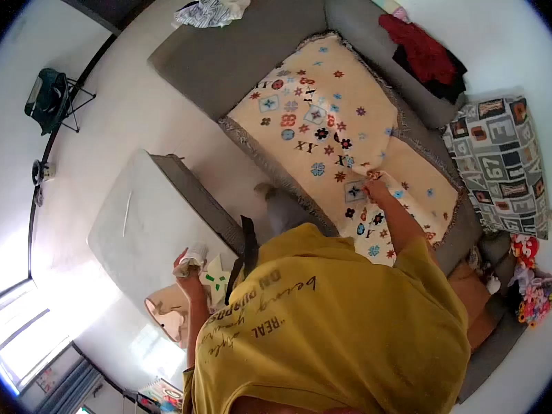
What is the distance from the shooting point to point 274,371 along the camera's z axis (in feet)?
0.54

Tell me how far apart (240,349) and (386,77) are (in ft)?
3.65

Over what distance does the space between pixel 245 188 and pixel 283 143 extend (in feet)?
1.59

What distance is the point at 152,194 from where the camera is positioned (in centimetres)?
81.8

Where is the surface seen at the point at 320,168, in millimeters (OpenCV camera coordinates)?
(178, -153, 837)

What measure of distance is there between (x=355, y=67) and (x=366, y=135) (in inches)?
14.09

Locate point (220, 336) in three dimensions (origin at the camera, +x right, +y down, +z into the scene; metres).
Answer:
(-0.074, 0.170, 0.235)

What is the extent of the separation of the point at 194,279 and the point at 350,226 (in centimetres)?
63.3

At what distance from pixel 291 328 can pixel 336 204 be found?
0.70m

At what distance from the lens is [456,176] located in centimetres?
79.5

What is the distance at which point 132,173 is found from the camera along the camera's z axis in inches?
32.11

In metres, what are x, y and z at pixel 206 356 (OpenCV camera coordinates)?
(-0.094, 0.200, 0.222)

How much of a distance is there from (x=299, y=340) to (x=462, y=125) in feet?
3.61

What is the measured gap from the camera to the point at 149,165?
803 millimetres

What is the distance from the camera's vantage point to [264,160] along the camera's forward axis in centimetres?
86.8

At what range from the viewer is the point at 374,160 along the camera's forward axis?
72.8 cm

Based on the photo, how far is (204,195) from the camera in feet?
3.48

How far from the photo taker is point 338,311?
188 millimetres
